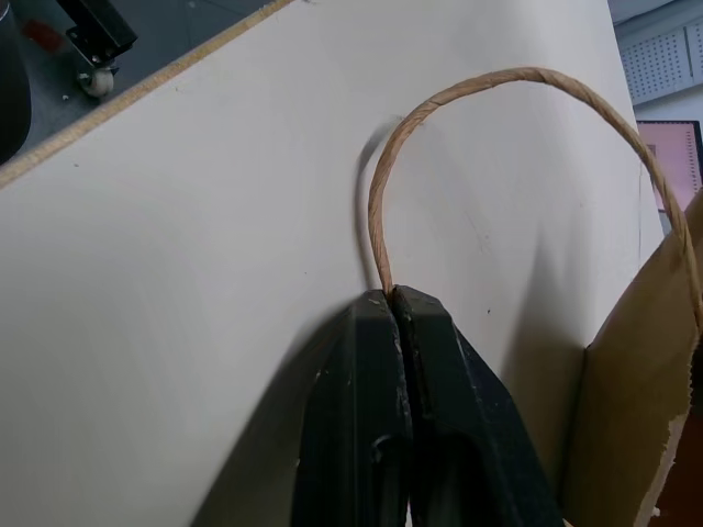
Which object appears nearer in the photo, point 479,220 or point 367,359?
point 367,359

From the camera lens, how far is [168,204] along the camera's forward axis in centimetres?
7.1

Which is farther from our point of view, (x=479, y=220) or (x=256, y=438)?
(x=479, y=220)

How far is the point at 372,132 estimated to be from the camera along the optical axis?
0.11 metres

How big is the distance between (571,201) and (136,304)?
215 mm

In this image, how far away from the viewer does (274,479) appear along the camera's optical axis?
0.08 m

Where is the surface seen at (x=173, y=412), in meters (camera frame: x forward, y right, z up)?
(0.069, -0.028, -0.024)

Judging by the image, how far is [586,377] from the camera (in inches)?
7.10

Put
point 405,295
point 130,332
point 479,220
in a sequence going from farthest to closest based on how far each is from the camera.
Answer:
point 479,220
point 405,295
point 130,332

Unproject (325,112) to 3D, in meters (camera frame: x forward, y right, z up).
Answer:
(0.099, -0.005, 0.034)

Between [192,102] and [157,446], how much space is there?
57 mm

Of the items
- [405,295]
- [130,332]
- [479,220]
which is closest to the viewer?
[130,332]

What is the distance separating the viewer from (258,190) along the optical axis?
0.276 ft

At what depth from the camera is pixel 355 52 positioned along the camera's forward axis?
108mm

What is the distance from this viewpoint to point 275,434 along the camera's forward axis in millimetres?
81

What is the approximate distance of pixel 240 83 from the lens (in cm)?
8.3

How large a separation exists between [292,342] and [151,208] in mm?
36

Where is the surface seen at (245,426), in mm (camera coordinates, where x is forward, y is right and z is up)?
(78, -18, -29)

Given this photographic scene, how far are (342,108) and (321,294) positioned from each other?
4.5 cm

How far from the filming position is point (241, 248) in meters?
0.08

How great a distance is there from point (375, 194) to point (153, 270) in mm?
55

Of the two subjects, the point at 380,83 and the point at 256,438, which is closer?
the point at 256,438
